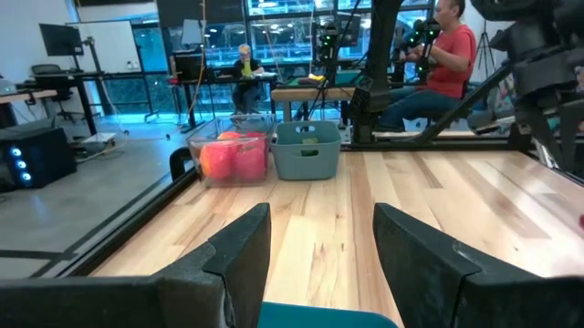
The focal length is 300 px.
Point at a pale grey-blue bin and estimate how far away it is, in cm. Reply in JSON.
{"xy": [297, 167], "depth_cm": 57.9}
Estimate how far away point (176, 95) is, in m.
4.578
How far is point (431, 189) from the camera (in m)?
0.530
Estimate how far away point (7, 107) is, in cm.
296.9
